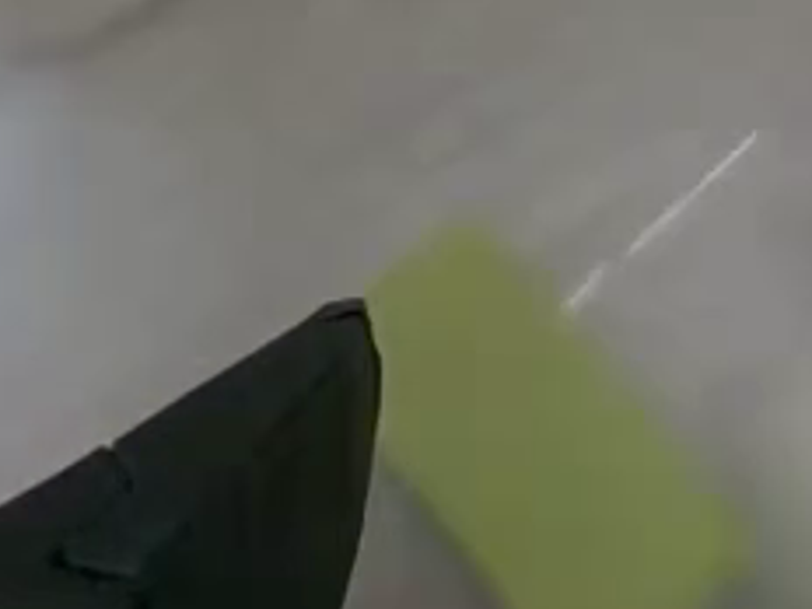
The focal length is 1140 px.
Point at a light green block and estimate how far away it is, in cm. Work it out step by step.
Location: (551, 456)
Opposite edges: (442, 527), (626, 381)
Size in pixels = √((626 − 442)² + (527 − 381)²) = 235 px
Real size ≈ 3.1 cm
Depth = focal length × real size ÷ size in pixels = 1140 × 3.1 ÷ 235 = 15.0 cm
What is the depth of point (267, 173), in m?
0.18
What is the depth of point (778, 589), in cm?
16.2
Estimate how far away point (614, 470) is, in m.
0.15
